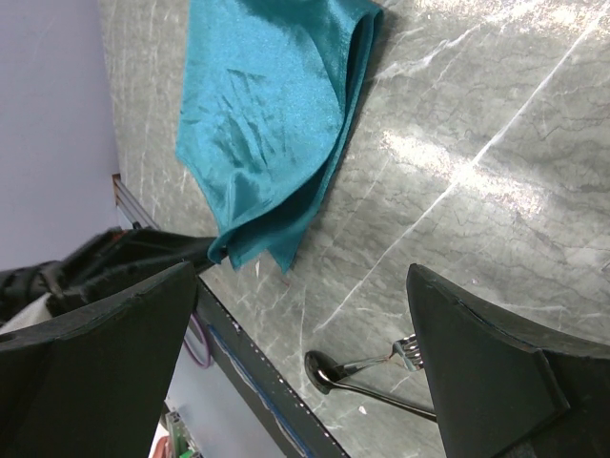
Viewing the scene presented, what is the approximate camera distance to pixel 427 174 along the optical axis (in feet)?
0.741

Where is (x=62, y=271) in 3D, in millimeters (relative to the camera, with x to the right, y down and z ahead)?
(-176, 31, 261)

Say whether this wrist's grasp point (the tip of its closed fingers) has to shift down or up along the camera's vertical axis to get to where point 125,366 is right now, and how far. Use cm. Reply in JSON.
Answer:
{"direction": "down", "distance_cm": 1.8}

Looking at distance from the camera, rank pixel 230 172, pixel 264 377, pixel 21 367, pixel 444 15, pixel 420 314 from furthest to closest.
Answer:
1. pixel 264 377
2. pixel 230 172
3. pixel 444 15
4. pixel 420 314
5. pixel 21 367

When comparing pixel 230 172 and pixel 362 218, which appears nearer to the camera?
pixel 362 218

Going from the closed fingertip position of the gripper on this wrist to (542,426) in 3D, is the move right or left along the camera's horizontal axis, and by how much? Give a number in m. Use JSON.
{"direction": "right", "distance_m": 0.045}

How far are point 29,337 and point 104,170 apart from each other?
0.811 metres

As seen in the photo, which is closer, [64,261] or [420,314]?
[420,314]

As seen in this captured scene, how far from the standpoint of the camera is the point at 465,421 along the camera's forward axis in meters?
0.093

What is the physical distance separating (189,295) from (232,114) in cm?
26.9

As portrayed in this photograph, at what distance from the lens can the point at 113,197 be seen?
2.691 ft

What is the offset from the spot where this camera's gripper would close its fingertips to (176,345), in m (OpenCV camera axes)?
(-0.043, 0.023, -0.018)

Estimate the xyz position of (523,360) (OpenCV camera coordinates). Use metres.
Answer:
(0.038, 0.024, 0.067)

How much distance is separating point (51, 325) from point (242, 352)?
44.9 centimetres

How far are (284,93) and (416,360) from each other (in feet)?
0.748

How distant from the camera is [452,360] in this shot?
10.3 centimetres

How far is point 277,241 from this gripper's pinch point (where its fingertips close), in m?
0.191

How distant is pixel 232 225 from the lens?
330mm

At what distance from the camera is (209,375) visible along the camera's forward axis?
63.2cm

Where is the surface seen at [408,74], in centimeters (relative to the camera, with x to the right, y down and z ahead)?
(5.6, -8.9, 21.9)

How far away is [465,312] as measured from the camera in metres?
0.093

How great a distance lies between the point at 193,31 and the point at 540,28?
1.109 feet

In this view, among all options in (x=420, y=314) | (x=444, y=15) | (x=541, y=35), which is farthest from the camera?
(x=444, y=15)

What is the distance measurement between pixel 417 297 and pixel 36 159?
0.798 meters

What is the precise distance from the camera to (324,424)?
1.285ft

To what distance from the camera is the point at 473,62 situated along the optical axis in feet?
0.622
